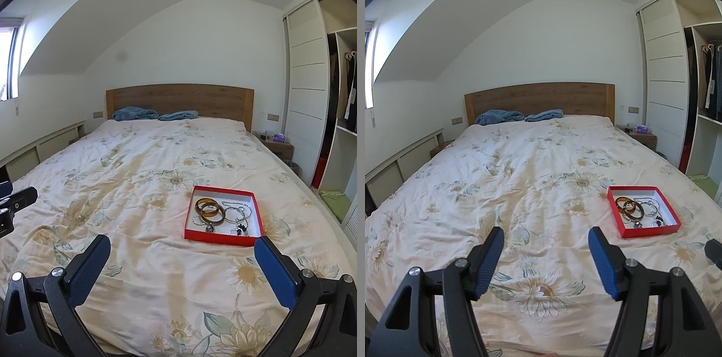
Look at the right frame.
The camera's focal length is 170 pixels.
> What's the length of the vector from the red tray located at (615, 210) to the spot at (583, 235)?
Approximately 12.5cm.
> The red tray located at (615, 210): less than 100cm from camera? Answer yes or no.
Yes.
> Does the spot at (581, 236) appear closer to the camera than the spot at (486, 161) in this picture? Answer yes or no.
Yes.
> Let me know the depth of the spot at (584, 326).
Approximately 21.4cm.
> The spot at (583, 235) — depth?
Approximately 43.0cm.
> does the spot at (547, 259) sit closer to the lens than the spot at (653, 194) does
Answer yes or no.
Yes.
